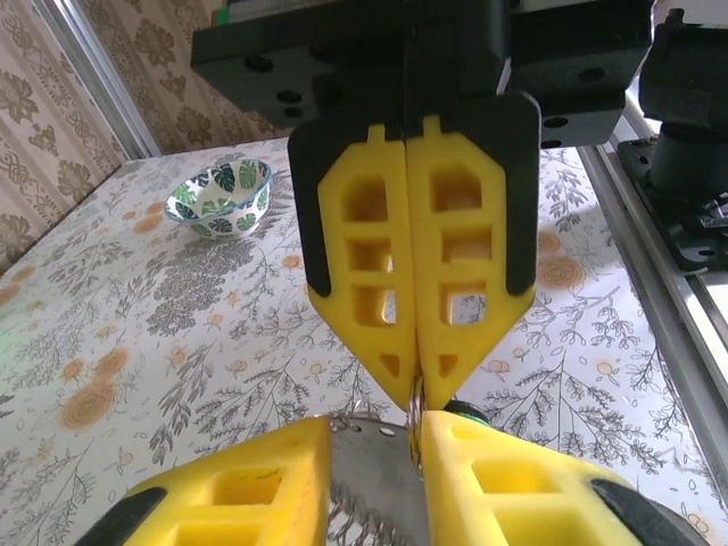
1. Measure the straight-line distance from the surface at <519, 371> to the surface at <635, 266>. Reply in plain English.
I'd say 141 millimeters.
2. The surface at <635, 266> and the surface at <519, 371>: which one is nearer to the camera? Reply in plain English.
the surface at <519, 371>
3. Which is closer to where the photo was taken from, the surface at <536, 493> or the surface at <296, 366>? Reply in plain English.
The closer one is the surface at <536, 493>.
